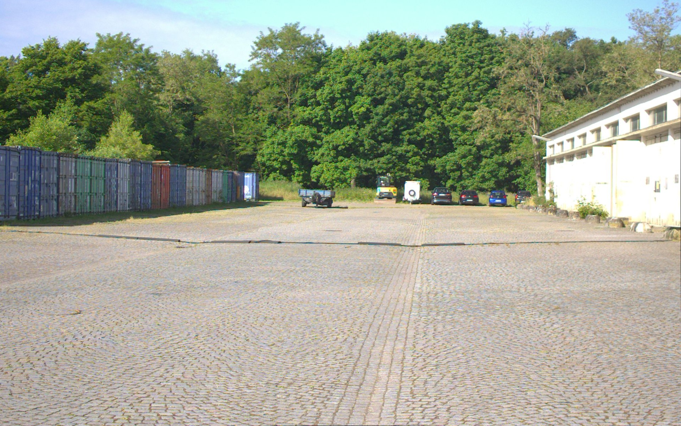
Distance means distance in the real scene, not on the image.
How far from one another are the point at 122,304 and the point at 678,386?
7.53 meters

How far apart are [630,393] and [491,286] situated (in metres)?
10.2

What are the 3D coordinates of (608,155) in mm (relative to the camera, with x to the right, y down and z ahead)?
(13466, -2617, 60541)

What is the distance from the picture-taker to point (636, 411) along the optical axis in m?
8.33

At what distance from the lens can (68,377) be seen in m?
9.15

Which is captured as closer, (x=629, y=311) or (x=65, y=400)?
(x=65, y=400)

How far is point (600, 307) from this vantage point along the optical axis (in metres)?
15.5

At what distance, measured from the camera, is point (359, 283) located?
1934 centimetres

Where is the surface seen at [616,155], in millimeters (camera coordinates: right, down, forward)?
(13847, -2636, 60532)

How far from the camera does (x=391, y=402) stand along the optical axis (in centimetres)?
889

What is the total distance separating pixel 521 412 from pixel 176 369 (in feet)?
9.66

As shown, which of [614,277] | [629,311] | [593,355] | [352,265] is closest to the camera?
[593,355]

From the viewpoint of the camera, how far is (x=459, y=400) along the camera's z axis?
882 centimetres

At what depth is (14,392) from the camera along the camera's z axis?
8.42m

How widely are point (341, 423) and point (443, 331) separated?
16.6ft

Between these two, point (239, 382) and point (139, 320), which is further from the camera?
point (139, 320)

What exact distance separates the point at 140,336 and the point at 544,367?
391 cm

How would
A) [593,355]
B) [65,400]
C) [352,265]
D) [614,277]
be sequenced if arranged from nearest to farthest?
[65,400] → [593,355] → [614,277] → [352,265]

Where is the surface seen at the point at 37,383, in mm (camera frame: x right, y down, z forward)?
(-2185, 1259, 8834)

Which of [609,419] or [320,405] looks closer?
[609,419]

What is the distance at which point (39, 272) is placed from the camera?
20.7m

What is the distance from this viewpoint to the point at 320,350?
1127cm

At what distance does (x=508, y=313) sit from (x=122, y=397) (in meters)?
7.37
